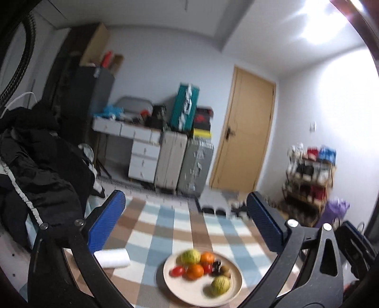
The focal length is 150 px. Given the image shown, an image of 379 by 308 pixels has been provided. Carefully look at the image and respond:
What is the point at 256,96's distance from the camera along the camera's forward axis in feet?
8.077

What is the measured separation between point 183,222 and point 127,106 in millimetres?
2245

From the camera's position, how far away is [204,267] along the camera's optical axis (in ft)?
1.088

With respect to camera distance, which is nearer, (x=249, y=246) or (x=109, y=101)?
(x=249, y=246)

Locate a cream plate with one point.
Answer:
(184,292)

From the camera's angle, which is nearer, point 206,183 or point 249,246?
point 249,246

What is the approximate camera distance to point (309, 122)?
1698 mm

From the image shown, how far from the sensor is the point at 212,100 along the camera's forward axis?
238.4 centimetres

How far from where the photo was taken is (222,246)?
1.531 feet

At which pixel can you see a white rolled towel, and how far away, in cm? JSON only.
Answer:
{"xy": [112, 258], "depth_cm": 26.1}

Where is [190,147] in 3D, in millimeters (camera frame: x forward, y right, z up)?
(1947, 59, 21)

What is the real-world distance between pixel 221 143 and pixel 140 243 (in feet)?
7.509

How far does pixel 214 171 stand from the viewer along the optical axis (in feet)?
8.459

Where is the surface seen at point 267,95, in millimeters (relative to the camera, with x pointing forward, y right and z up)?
(2471, 1664, 1082)

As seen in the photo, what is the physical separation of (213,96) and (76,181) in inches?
92.10

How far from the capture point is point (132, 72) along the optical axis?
2279mm

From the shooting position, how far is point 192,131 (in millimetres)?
2075

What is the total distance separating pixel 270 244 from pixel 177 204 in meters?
1.833

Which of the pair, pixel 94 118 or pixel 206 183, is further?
pixel 206 183
